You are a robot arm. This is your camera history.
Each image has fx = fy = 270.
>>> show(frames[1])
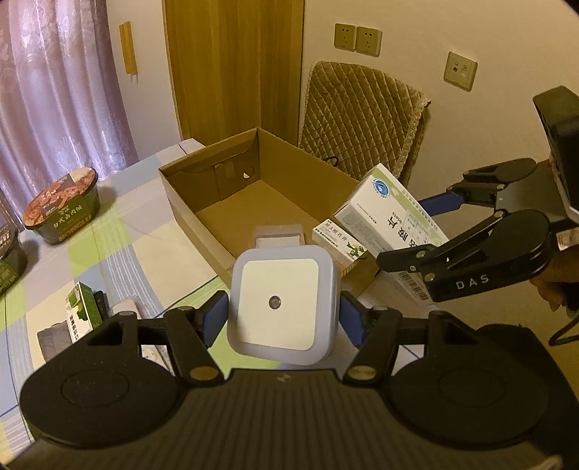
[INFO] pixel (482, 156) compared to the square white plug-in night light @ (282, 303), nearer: the square white plug-in night light @ (282, 303)
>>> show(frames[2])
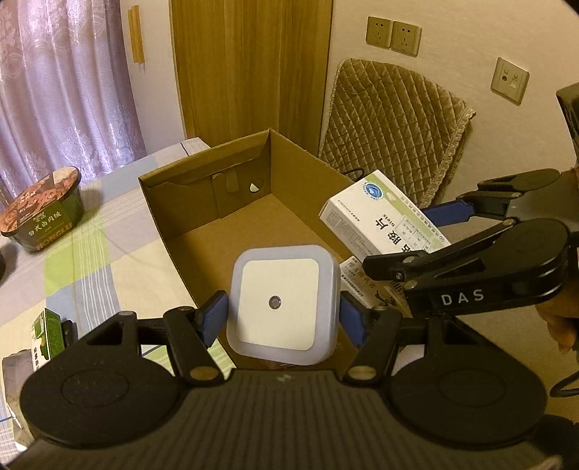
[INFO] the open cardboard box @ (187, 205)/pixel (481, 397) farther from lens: the open cardboard box @ (187, 205)
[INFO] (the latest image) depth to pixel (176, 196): 14 inches
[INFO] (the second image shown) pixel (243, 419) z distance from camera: 2 inches
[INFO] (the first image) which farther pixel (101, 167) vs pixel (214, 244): pixel (101, 167)
